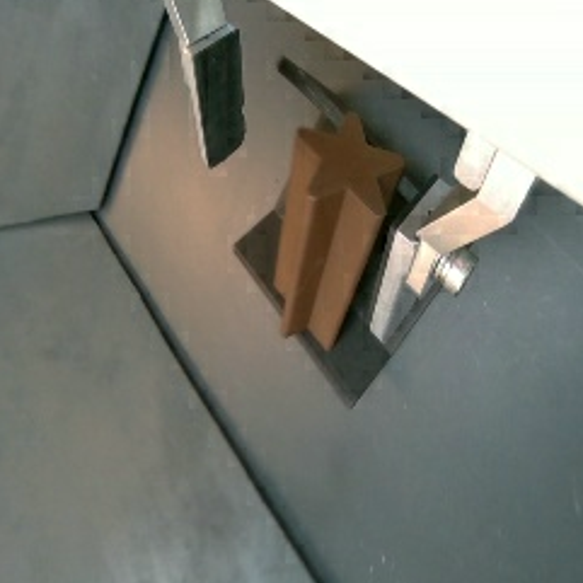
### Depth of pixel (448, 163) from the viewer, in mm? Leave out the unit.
237

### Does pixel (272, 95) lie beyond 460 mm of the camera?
No.

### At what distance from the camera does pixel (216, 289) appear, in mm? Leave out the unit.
336

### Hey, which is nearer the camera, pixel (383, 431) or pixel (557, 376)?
pixel (557, 376)

